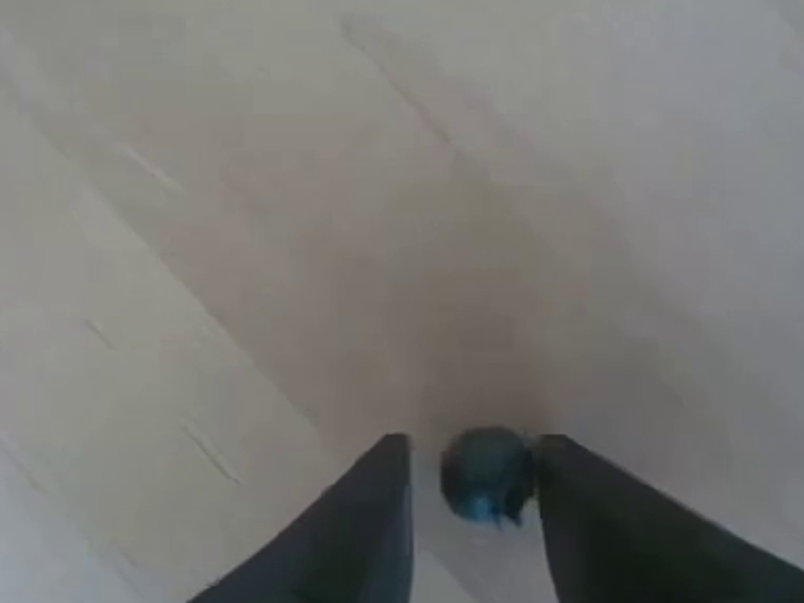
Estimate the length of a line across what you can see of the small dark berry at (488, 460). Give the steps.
Physical span ≈ 1.5 cm
Opposite edges: (483, 524), (491, 425)
Span in pixels = sqrt((491 - 483)^2 + (524 - 425)^2) = 99 px
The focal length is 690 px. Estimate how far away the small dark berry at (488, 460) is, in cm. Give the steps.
Distance from the camera = focal length * physical span / span in pixels = 690 * 1.5 / 99 = 10.5 cm
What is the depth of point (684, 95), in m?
0.10
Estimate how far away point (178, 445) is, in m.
0.11
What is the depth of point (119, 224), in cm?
10.9
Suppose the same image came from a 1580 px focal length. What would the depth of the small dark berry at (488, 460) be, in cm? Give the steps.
Distance from the camera = focal length * physical span / span in pixels = 1580 * 1.5 / 99 = 23.9 cm
